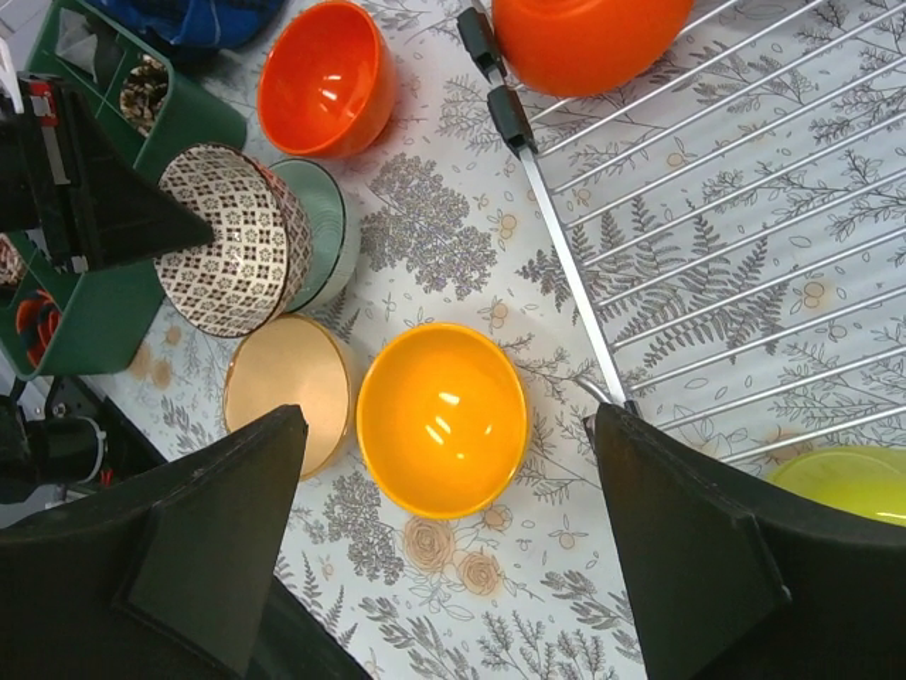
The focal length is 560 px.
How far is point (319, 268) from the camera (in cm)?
36.7
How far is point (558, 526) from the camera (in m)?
0.338
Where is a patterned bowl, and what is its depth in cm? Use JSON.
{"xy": [231, 284], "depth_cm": 36.1}
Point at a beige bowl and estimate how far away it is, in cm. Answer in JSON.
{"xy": [290, 361], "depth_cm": 39.1}
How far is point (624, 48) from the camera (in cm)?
27.7
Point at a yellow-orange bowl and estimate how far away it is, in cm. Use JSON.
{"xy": [442, 417], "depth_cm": 35.4}
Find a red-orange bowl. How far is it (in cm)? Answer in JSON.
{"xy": [329, 77], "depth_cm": 42.0}
